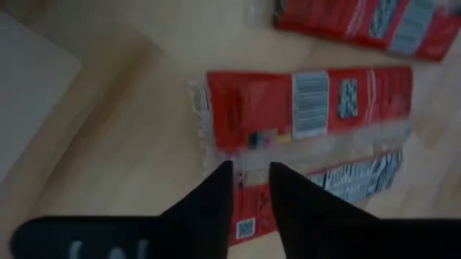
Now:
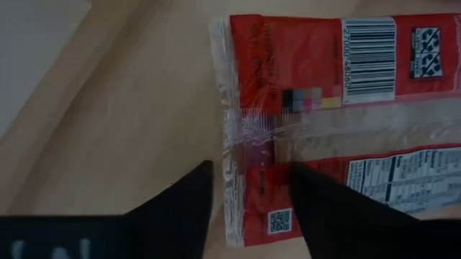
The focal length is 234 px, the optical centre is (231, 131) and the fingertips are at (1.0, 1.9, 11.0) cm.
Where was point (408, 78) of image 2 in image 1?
[336, 116]
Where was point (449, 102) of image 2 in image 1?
[361, 132]
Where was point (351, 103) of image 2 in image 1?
[298, 137]
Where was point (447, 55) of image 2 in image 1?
[361, 100]
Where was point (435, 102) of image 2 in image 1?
[353, 133]
